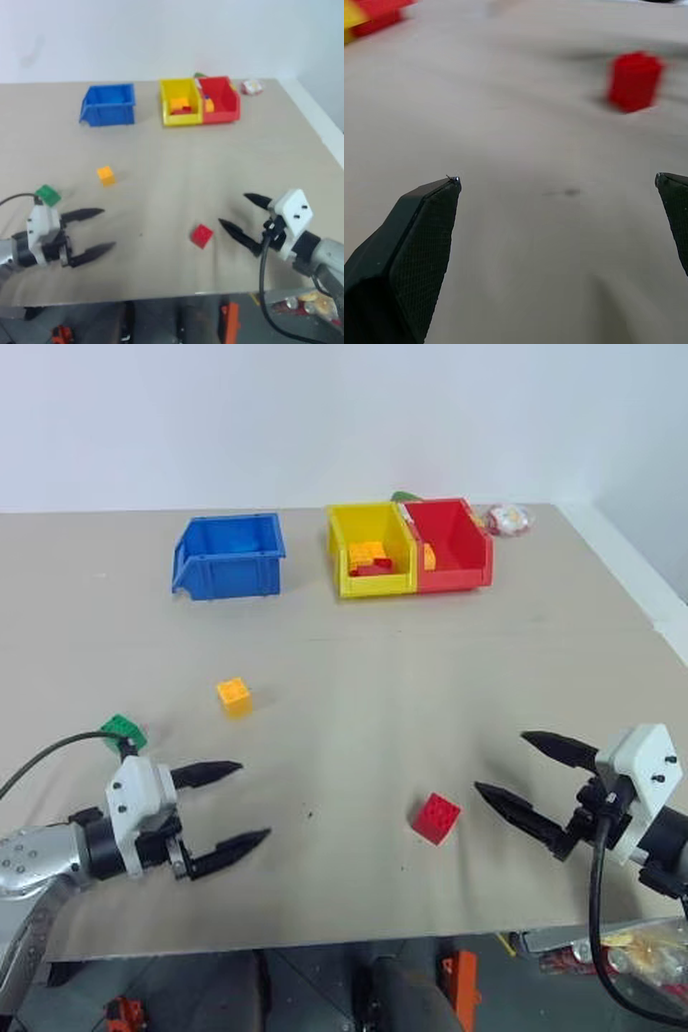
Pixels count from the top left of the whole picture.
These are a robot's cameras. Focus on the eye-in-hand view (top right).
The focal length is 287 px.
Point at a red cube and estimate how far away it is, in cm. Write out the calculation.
Location: (635, 81)
Edge pixels: (631, 112), (639, 50)
Span in the image = sqrt((639 - 631)^2 + (112 - 50)^2) = 63 px
Physical span: about 5.0 cm
Depth = focal length * physical span / span in the image = 287 * 5.0 / 63 = 22.8 cm
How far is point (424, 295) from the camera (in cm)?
7.0
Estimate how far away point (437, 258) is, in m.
0.078
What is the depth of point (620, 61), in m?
0.224
